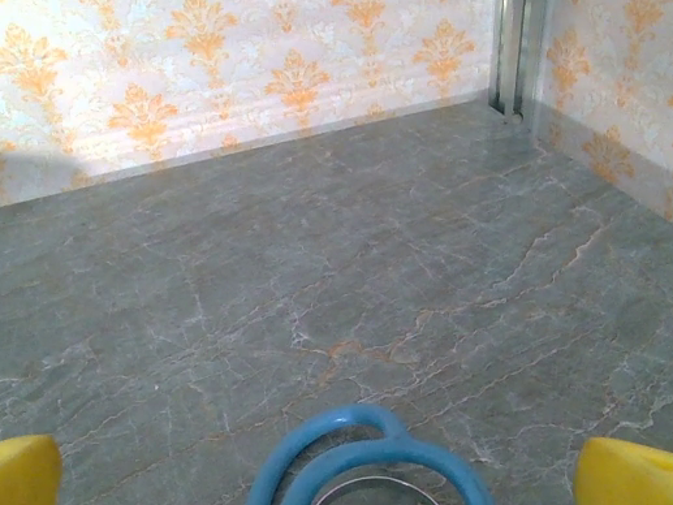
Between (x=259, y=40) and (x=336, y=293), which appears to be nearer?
(x=336, y=293)

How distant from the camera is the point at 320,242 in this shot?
12.61 inches

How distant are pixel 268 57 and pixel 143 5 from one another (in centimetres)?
10.9

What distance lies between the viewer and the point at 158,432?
0.708 ft

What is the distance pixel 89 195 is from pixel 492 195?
1.044 ft

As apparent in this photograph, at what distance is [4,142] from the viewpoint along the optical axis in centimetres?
43.2

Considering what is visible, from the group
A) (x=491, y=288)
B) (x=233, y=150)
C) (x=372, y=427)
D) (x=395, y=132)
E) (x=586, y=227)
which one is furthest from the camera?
(x=233, y=150)

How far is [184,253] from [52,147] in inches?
8.37

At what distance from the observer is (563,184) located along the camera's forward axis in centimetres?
34.5

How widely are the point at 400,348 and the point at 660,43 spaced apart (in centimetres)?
29.2

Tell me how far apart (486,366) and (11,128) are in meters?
0.43

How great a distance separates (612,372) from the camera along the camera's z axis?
0.713 feet

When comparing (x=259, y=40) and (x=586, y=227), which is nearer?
(x=586, y=227)

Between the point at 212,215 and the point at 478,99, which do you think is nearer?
the point at 212,215

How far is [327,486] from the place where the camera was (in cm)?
18.6

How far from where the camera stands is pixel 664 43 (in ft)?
1.17

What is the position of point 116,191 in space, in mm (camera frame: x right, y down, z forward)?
(-182, -50, 415)

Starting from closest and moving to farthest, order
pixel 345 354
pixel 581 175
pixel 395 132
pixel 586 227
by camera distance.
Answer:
pixel 345 354
pixel 586 227
pixel 581 175
pixel 395 132

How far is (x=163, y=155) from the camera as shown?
18.62 inches

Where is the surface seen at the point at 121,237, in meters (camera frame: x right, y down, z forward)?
(-0.152, -0.011, 0.355)

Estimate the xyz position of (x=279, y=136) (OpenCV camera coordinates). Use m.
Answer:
(-0.055, -0.111, 0.487)

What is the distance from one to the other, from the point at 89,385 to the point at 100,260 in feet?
0.38

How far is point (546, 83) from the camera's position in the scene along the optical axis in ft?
1.59
